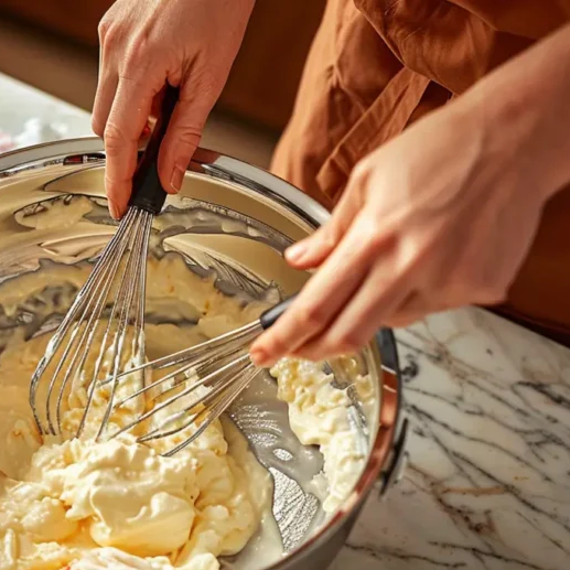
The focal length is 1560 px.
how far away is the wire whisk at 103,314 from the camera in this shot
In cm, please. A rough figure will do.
The wire whisk at 103,314 sits about 78 centimeters away.
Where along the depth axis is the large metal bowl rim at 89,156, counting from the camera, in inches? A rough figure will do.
Looks like 29 inches.
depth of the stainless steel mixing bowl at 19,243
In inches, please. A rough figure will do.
It's about 30 inches away.
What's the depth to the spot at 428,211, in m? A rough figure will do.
Approximately 0.56 meters.
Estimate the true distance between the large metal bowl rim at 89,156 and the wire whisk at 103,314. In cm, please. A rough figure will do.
Around 9 centimeters.
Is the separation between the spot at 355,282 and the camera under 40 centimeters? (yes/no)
No
